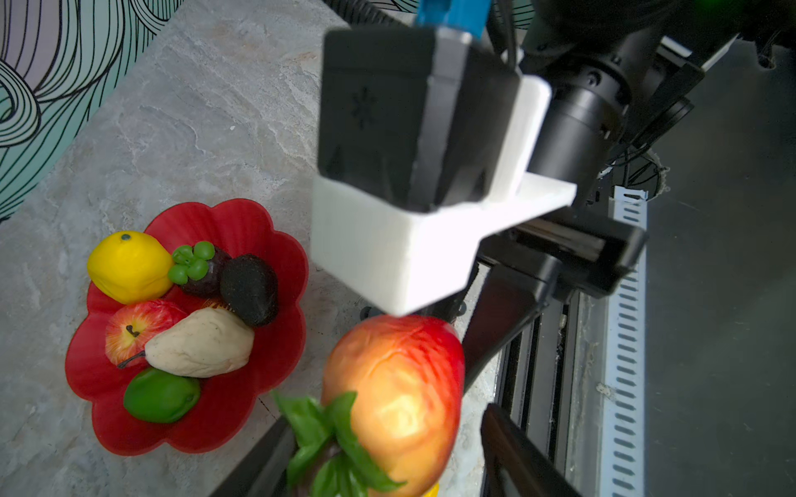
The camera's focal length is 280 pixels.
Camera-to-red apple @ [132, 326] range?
27.5 cm.

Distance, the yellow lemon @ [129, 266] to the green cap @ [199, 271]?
6.0 cm.

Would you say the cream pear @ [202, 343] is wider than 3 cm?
Yes.

